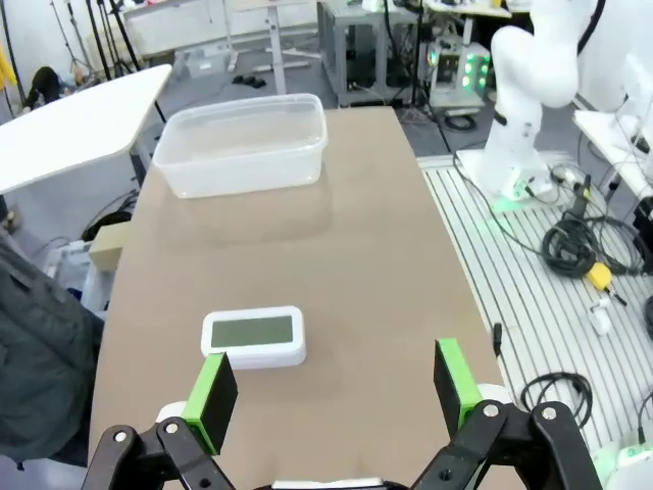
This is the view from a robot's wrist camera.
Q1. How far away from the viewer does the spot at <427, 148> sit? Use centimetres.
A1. About 219 centimetres.

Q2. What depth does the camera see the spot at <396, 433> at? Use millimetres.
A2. It's roughly 425 millimetres from the lens.

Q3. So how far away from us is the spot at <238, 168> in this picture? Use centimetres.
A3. 64 centimetres.

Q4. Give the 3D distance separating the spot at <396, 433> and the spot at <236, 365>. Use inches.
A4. Close to 9 inches.

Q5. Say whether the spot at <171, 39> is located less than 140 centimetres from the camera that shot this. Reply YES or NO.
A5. NO.

